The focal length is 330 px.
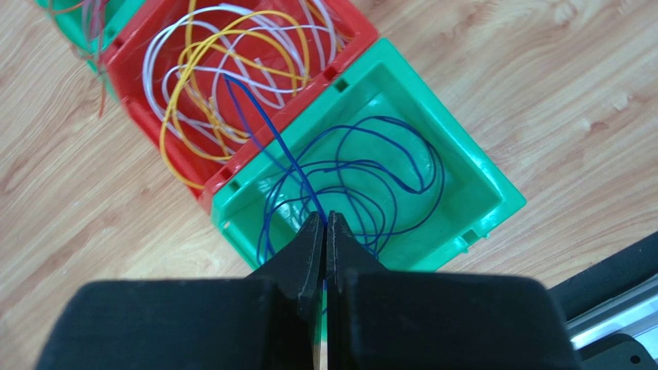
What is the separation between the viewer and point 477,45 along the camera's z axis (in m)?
0.24

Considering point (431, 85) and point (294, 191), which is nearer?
point (431, 85)

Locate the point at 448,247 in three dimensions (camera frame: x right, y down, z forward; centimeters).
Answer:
(6.9, 3.6, 18.5)

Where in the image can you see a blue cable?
(270, 143)

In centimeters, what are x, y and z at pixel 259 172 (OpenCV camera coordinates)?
(-4.0, -0.7, 20.2)

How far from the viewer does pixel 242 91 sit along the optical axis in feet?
0.91

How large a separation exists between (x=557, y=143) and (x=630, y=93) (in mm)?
55

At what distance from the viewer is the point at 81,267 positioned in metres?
0.33

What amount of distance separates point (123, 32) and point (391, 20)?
0.19 m

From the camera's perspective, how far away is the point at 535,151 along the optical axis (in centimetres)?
24.4

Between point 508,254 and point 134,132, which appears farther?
point 134,132

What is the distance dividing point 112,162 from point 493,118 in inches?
13.33

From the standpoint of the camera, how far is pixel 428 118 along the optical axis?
184mm

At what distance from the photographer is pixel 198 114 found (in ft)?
0.94

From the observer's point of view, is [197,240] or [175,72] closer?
[175,72]

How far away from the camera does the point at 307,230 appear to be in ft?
0.39

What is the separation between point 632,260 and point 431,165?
6.66 inches

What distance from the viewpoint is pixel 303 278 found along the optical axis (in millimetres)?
78
